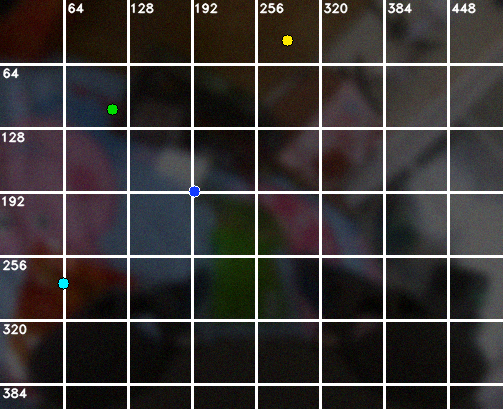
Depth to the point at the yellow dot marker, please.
0.338 m.
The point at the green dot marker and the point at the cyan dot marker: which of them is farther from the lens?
The point at the green dot marker.
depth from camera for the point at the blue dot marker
0.198 m.
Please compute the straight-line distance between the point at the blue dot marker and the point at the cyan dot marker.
0.132 m.
